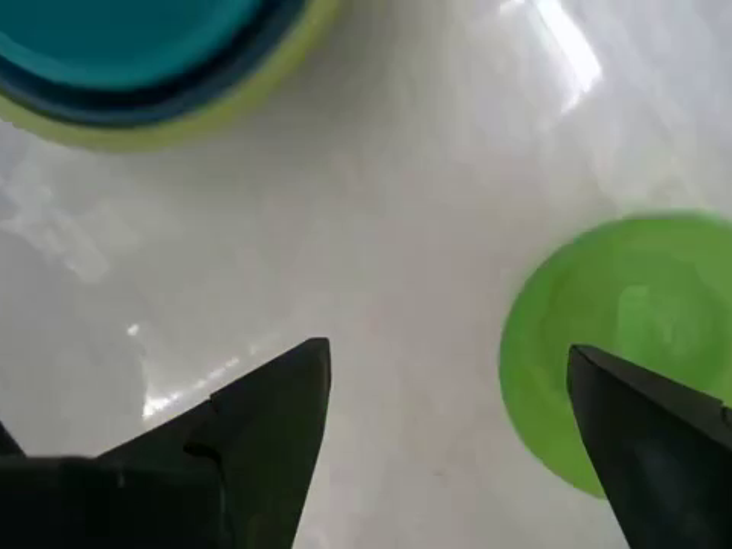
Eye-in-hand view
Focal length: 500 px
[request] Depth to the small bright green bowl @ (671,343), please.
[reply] 196 mm
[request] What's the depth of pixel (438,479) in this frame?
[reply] 234 mm
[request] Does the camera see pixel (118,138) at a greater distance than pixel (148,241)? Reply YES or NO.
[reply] NO
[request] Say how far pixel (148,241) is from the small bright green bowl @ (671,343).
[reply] 254 mm
